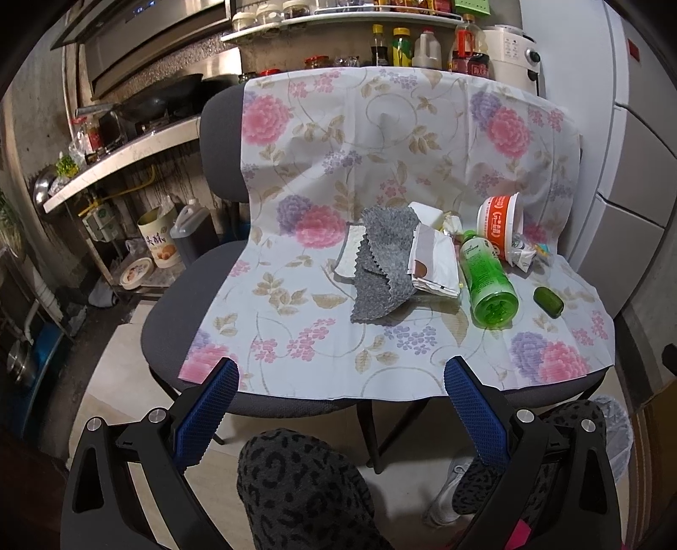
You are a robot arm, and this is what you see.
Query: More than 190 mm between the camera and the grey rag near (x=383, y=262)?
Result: yes
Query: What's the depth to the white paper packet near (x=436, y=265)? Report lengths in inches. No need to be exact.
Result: 14 in
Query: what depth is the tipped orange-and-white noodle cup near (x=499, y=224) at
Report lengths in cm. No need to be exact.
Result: 38 cm
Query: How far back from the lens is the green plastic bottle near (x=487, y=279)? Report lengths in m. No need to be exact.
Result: 0.31 m
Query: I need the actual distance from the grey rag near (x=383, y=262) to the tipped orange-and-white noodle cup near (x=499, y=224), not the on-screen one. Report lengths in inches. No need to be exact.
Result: 9 in
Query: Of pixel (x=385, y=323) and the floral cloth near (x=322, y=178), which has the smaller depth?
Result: pixel (x=385, y=323)
